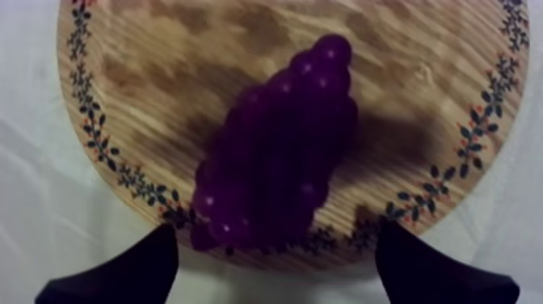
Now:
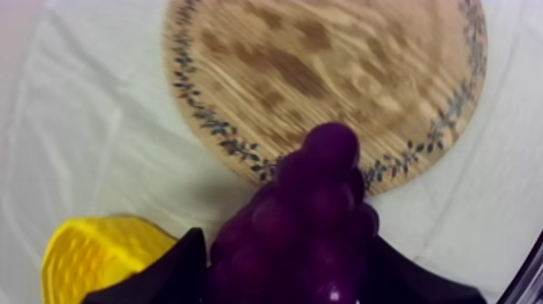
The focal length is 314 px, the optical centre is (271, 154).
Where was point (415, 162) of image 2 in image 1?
[445, 195]
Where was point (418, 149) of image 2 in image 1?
[447, 176]
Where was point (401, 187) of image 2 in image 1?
[427, 231]
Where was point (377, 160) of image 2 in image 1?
[389, 203]
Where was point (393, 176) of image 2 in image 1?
[414, 220]
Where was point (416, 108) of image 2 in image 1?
[438, 114]
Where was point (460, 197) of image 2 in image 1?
[505, 221]
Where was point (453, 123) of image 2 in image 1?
[494, 126]
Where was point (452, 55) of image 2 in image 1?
[480, 20]
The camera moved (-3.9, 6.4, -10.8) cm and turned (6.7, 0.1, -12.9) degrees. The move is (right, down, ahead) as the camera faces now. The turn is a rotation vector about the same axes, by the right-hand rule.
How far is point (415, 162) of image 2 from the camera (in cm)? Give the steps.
In image 1: (445, 195)
Lens distortion: too large to triangulate
Depth by eye ≈ 28.6 cm
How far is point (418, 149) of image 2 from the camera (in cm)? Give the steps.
In image 1: (447, 176)
Lens distortion: too large to triangulate
Depth by eye ≈ 28.4 cm
